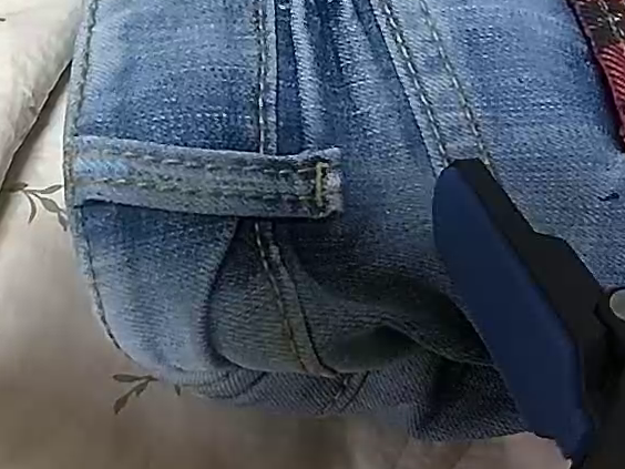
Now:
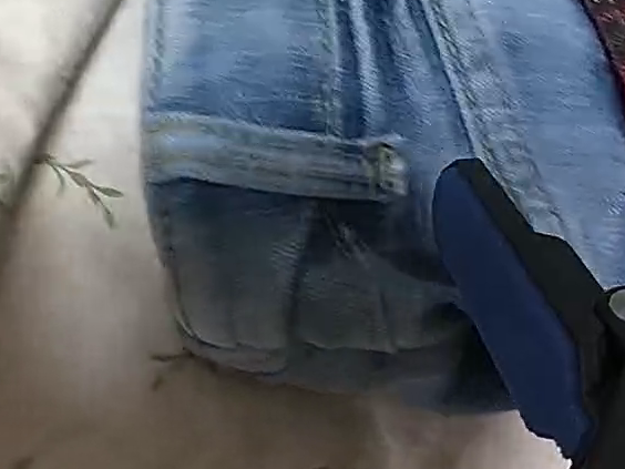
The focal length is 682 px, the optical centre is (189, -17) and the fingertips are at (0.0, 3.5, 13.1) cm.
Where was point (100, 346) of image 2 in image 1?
[66, 368]
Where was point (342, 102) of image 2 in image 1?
[278, 116]
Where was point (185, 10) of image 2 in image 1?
[112, 34]
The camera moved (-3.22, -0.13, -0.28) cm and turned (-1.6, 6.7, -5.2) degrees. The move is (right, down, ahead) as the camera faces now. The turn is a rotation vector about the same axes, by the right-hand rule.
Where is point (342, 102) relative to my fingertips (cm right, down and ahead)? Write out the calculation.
Match in image 1: (278, 116)
Lens distortion: small
With the camera's turn undone = (278, 116) rotated by (1.6, -6.7, 5.2) degrees = (186, 99)
Shift in x = 186 - 342 = -156 px
Pixels from centre = 186 - 189 = -3 px
Depth = (focal length × move right - pixels from centre × move ahead) / shift = (682 × (-3.22) - (-3) × (-0.28)) / (-156) = (-2196.04 - 0.84) / (-156) = -2196.88 / (-156) = 14.1 cm
Right of the camera = (x - centre x) × depth / focal length = (342 - 189) × 14.1 / 682 = 3.2 cm
Down from the camera = (y - centre y) × depth / focal length = (102 - (-17)) × 14.1 / 682 = 2.5 cm
Offset = (right, down, depth) - fingertips = (3.2, 2.5, 14.1) - (0.0, 3.5, 13.1) = (3.2, -1.0, 1.0) cm
Between the fingers? maybe
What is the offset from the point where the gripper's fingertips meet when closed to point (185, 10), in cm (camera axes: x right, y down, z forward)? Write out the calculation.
Match in image 1: (112, 34)
Lens distortion: small
With the camera's turn undone = (112, 34) rotated by (1.6, -6.7, 5.2) degrees = (27, 5)
Shift in x = 27 - 185 = -158 px
Pixels from centre = 27 - 189 = -162 px
Depth = (focal length × move right - pixels from centre × move ahead) / shift = (682 × (-3.22) - (-162) × (-0.28)) / (-158) = (-2196.04 - 45.36) / (-158) = -2241.4 / (-158) = 14.2 cm
Right of the camera = (x - centre x) × depth / focal length = (185 - 189) × 14.2 / 682 = -0.1 cm
Down from the camera = (y - centre y) × depth / focal length = (10 - (-17)) × 14.2 / 682 = 0.6 cm
Offset = (right, down, depth) - fingertips = (-0.1, 0.6, 14.2) - (0.0, 3.5, 13.1) = (-0.1, -2.9, 1.1) cm
Between the fingers? no
